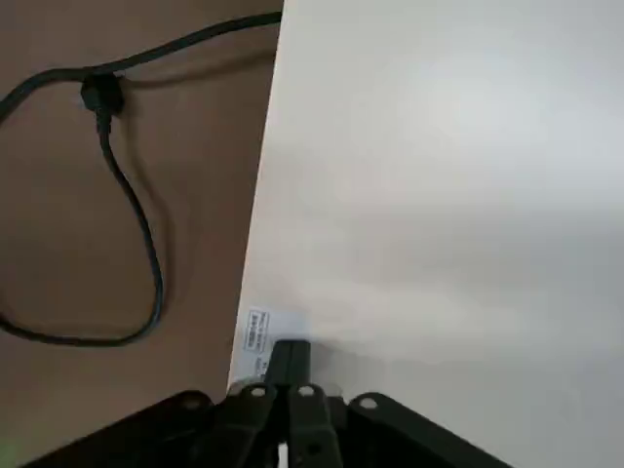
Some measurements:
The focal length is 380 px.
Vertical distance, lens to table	14 cm
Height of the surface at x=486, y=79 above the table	0 cm
